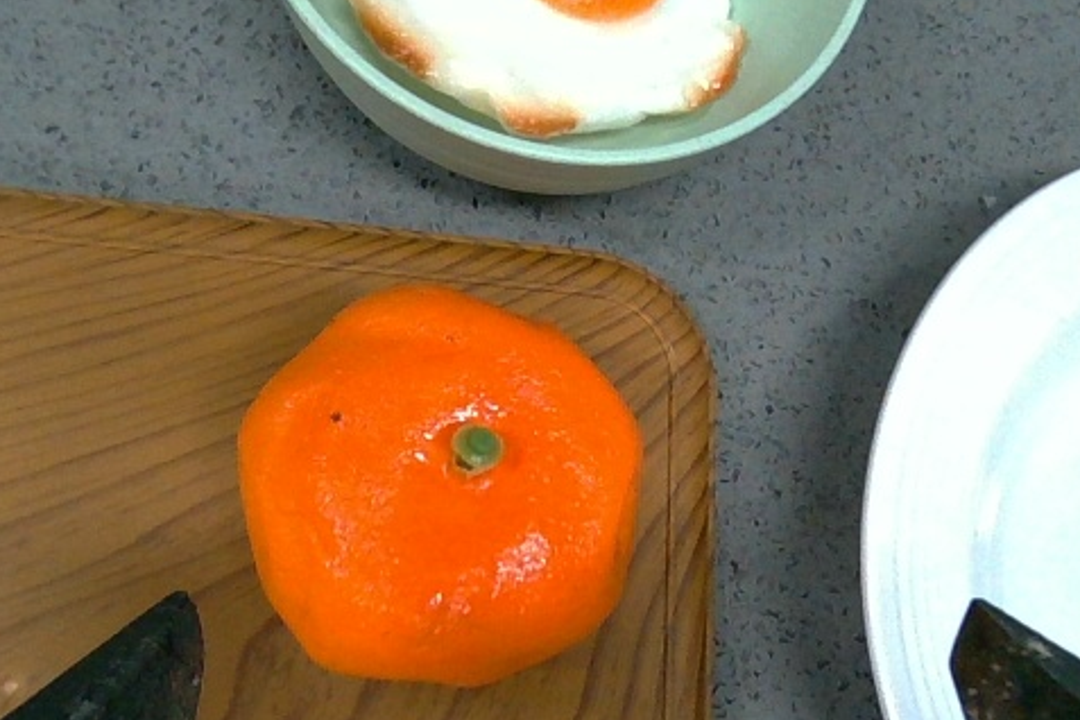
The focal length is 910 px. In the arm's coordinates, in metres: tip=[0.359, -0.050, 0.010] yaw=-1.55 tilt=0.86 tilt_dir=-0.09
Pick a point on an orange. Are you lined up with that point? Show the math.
Orange: at (440, 487)
Spot straight below the gripper: (504, 675)
Gap right in the picture ≈ -0.012 m
Gap up in the picture ≈ 0.026 m
Picture right, in the arm's axes = (cos(yaw), sin(yaw)) = (cos(-1.55), sin(-1.55)) = (0.021, -1.000)
Picture up, in the arm's axes = (-sin(yaw), cos(yaw)) = (1.000, 0.021)
Move = gap right * picture right + gap up * picture up = -0.012 * (0.021, -1.000) + 0.026 * (1.000, 0.021) = (0.026, 0.013) m
Goal = tip + move = (0.359, -0.050) + (0.026, 0.013) = (0.385, -0.037) m
Distance to move = sqrt(0.026^2 + 0.013^2) = 0.029 m
Lined up (within 0.02 m)? 0.029 >= 0.02, so no
